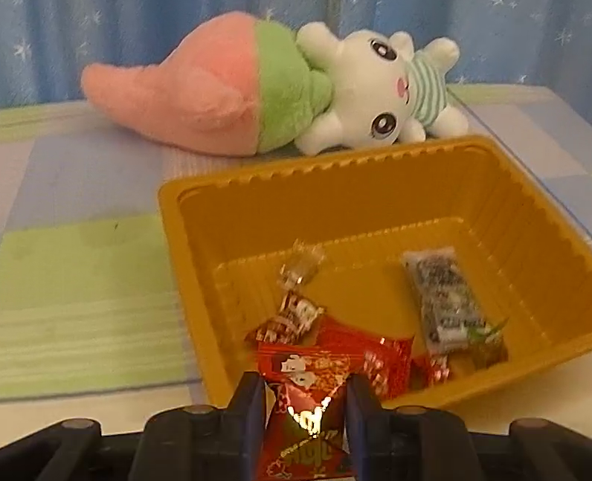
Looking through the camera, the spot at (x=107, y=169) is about five hundred twenty-five millimetres away.
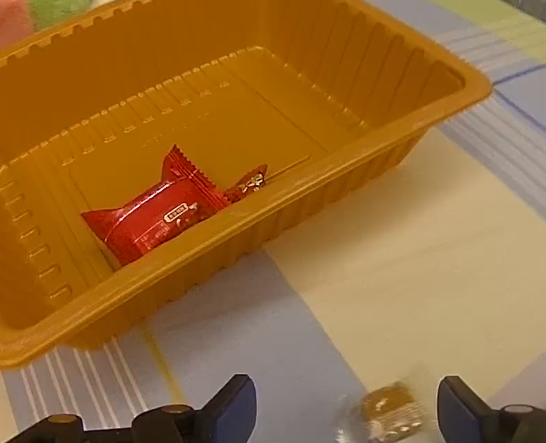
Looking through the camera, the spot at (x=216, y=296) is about two hundred forty-six millimetres away.
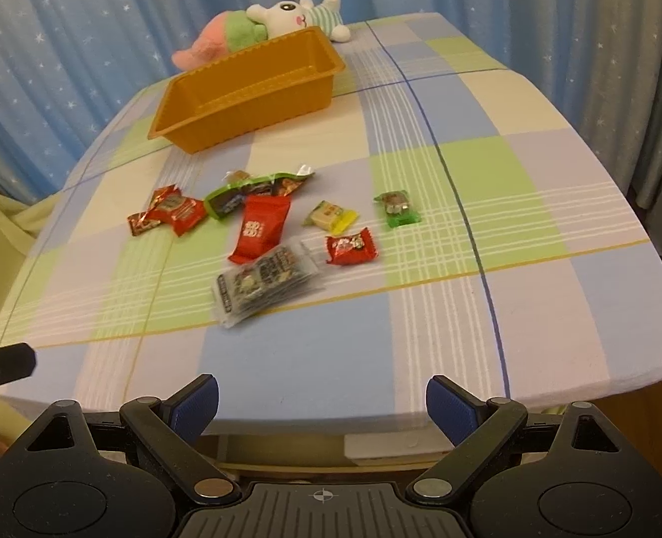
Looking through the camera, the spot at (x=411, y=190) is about three hundred thirty-nine millimetres away.
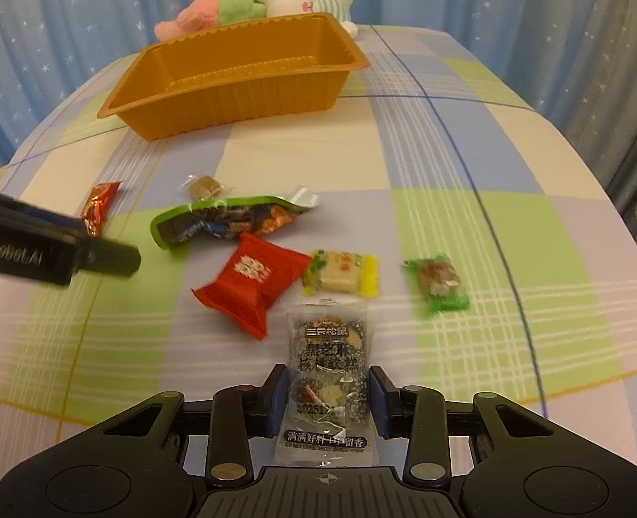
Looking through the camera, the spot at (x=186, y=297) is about two hundred seven millimetres away.
